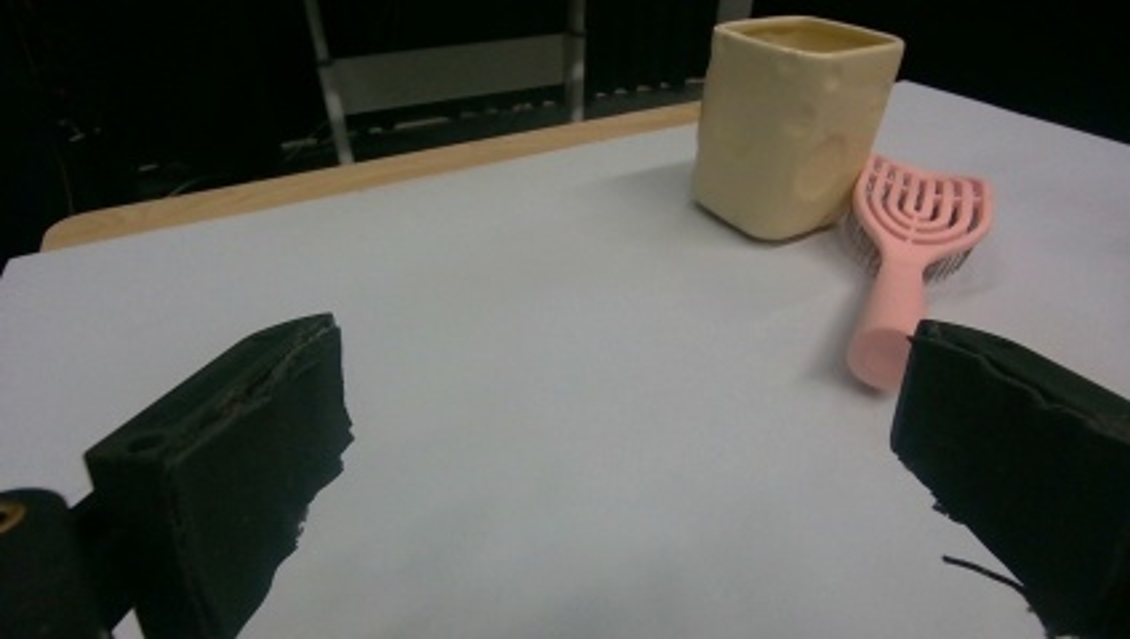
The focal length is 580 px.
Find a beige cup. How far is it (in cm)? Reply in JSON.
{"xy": [803, 73], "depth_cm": 28.9}
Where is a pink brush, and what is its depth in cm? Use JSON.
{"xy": [915, 227], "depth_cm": 31.9}
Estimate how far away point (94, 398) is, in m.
0.245
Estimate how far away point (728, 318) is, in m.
0.298
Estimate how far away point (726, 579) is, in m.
0.188
